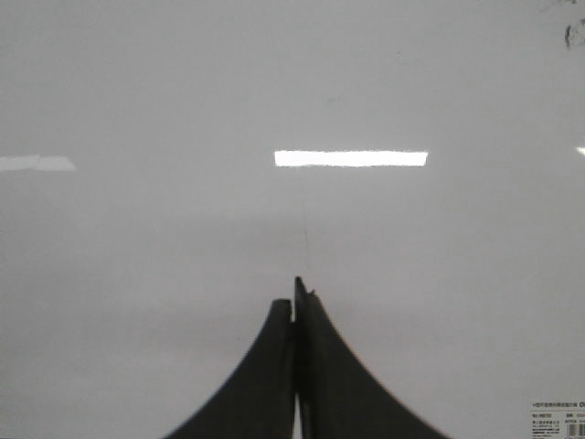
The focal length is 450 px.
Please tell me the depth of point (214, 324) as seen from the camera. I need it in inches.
Looks like 12.6 in.
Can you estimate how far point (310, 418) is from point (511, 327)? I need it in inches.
Looks like 11.3 in.
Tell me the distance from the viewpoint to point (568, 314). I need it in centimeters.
Somewhere near 30.6 cm.
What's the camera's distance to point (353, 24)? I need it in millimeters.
Somewhere near 306 mm.
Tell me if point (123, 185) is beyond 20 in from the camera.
no
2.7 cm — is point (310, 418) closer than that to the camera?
no
